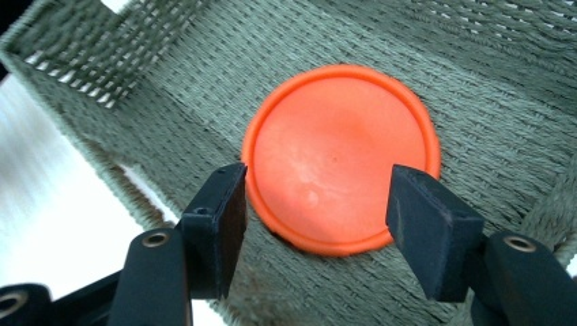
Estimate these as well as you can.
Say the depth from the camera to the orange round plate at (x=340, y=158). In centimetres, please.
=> ~24 centimetres
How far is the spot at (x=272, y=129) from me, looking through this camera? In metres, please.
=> ~0.25 metres
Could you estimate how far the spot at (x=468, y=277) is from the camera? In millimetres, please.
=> ~70 millimetres
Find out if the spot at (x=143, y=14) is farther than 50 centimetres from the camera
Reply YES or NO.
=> NO
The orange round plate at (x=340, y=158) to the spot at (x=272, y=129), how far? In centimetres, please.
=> ~6 centimetres
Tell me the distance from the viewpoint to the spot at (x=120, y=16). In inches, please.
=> ~11 inches
